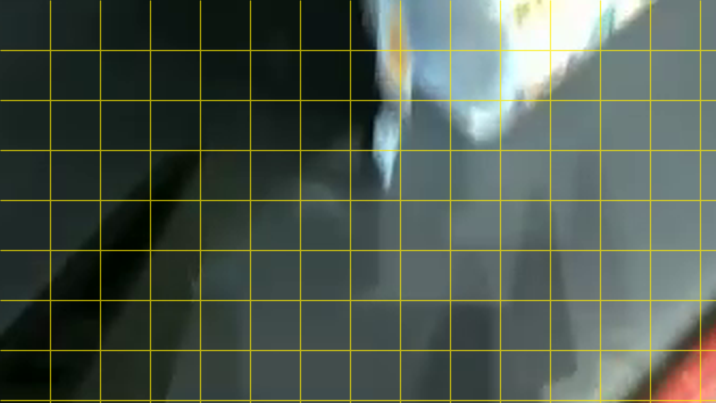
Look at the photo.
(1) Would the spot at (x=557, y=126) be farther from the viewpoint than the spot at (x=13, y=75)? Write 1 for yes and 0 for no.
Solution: 0
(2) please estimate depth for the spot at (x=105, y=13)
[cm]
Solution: Roughly 30.6 cm
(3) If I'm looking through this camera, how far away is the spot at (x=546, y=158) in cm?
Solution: Roughly 24.9 cm
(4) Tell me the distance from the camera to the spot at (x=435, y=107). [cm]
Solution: Roughly 26.4 cm
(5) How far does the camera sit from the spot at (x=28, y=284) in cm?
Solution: Roughly 27.7 cm
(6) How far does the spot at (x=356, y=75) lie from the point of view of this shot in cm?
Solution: Roughly 28.0 cm
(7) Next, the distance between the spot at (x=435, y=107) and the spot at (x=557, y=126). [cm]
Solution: Roughly 4.6 cm
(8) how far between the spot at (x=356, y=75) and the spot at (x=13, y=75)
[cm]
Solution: Roughly 14.3 cm
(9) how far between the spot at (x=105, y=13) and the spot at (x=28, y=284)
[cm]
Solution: Roughly 11.5 cm
